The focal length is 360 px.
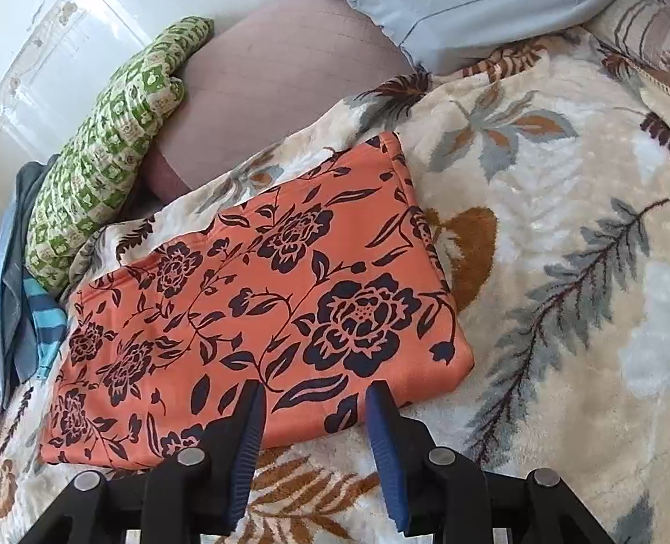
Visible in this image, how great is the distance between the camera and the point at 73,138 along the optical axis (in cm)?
54.5

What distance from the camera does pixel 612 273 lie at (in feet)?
0.58

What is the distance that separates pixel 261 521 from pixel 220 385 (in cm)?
10.2

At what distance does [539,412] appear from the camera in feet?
0.50

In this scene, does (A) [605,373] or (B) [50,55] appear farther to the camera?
(B) [50,55]

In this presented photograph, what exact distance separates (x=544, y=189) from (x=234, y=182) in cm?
40.3

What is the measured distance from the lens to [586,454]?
129 millimetres

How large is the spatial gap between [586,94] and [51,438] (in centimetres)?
71.8

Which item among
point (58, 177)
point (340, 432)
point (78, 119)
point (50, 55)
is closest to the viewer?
point (340, 432)

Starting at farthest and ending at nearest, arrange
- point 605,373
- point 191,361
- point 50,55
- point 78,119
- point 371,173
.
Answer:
point 78,119 → point 50,55 → point 371,173 → point 191,361 → point 605,373

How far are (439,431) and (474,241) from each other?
5.55 inches

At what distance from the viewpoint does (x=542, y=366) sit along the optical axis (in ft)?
0.55

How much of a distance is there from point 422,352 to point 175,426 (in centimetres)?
18.1

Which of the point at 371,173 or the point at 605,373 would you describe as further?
the point at 371,173

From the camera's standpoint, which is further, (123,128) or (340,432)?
(123,128)

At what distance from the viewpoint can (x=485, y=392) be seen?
0.18 m

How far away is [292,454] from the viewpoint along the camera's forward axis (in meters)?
0.21

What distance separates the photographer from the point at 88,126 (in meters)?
0.49

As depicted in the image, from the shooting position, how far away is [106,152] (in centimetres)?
48.1

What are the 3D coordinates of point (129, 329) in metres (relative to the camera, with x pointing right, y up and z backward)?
(-0.230, -0.062, -0.349)

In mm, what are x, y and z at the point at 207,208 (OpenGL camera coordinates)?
(-188, 96, -502)

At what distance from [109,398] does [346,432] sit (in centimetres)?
23.3

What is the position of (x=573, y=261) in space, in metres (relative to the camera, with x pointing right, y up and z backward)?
(0.161, 0.010, -0.201)
